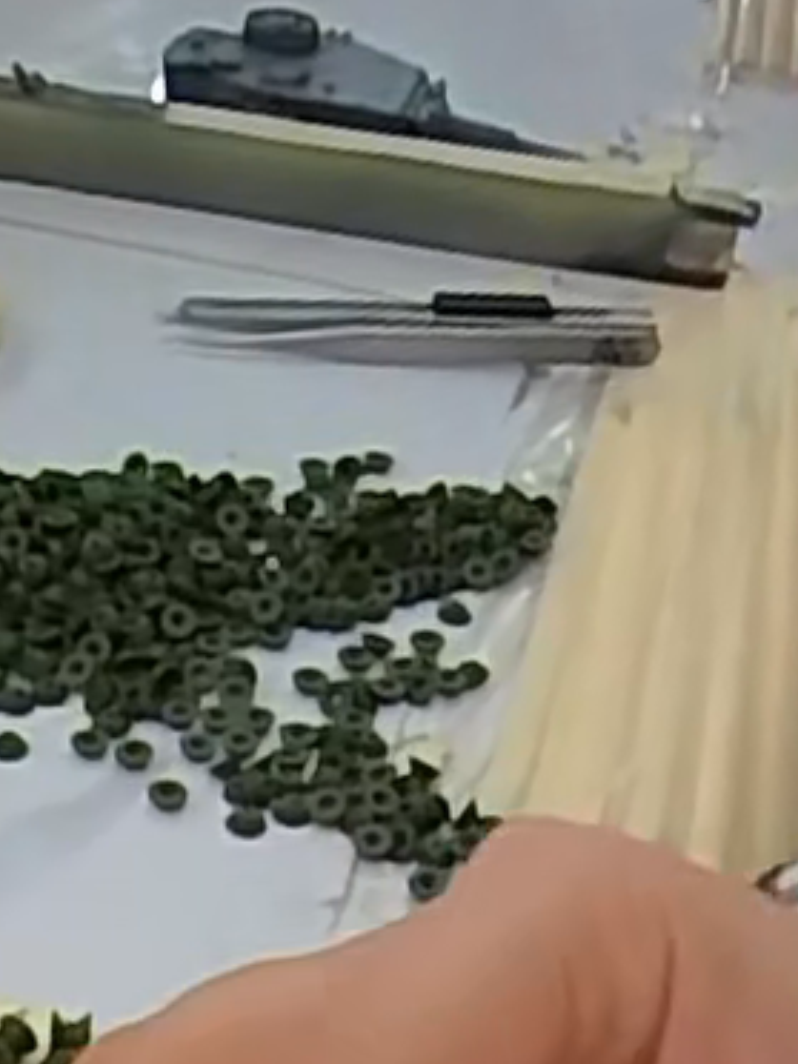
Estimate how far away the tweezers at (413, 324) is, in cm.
50.1
